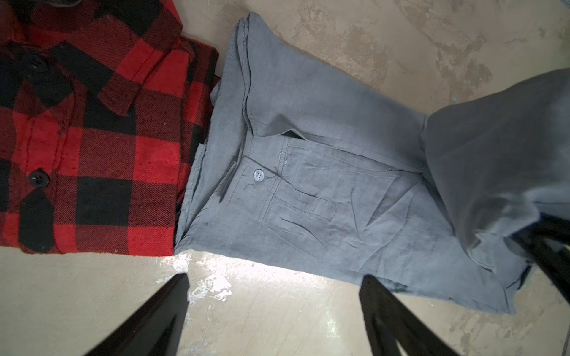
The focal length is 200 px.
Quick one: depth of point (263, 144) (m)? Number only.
0.222

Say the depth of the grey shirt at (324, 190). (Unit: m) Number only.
0.263

